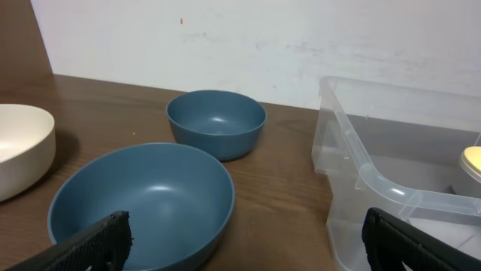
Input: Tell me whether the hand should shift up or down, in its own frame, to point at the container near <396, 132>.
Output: The gripper should go down.
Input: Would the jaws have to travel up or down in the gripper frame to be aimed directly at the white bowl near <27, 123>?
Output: Move down.
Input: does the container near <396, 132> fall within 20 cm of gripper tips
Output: No
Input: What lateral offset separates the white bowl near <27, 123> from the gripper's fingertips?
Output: That's 30.8 cm left.
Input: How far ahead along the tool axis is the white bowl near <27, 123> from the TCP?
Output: Around 24.8 cm to go.
